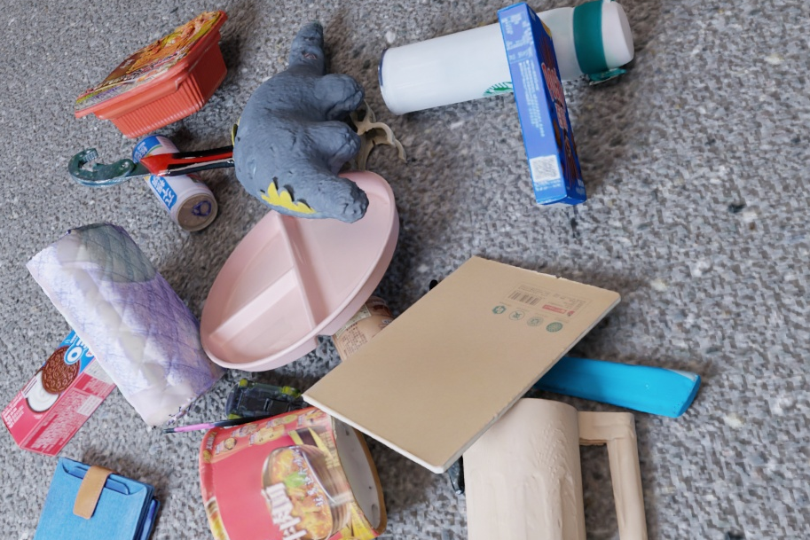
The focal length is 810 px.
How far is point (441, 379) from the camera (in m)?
0.615
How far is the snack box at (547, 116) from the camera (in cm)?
66.2
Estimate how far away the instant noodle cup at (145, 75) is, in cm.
97.1
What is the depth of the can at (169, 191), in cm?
93.1
